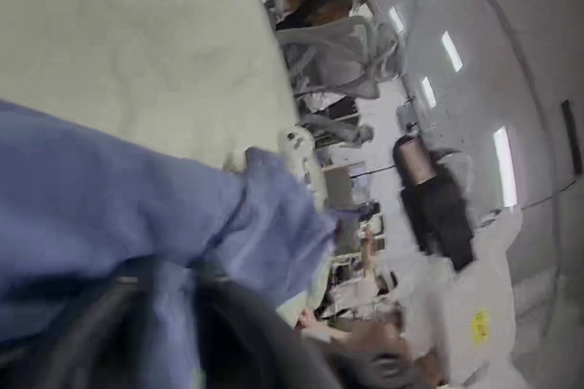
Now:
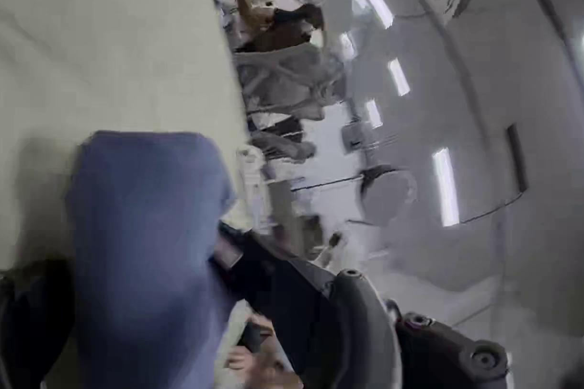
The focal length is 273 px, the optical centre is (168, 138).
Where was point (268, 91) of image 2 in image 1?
[319, 71]
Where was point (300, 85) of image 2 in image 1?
[351, 62]
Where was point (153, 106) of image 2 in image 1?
[121, 67]
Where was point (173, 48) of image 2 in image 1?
[174, 3]
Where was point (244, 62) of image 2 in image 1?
[290, 40]
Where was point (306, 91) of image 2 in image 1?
[359, 68]
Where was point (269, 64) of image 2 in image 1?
[317, 41]
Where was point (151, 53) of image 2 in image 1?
[125, 2]
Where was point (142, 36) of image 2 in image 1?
out of view
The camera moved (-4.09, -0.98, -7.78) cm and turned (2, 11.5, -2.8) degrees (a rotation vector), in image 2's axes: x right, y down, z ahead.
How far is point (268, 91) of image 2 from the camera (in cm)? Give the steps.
Match in image 1: (319, 71)
Lens distortion: too large to triangulate
Estimated depth ≈ 137.2 cm
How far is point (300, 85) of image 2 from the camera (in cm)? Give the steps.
Match in image 1: (351, 62)
Lens distortion: too large to triangulate
Estimated depth ≈ 126.4 cm
